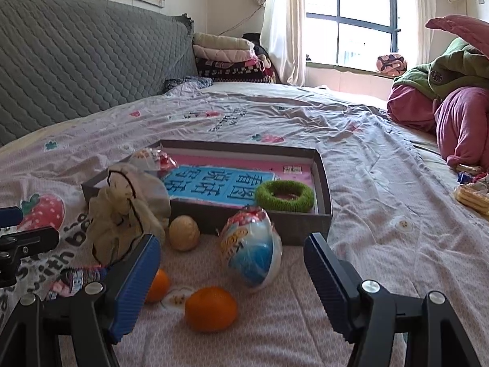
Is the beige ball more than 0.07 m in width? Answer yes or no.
No.
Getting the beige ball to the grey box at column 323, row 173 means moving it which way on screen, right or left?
Right.
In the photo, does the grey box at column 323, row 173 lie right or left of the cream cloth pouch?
Right.
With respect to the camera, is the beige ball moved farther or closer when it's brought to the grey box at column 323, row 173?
Farther.
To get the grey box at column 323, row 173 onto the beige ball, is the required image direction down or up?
Down.
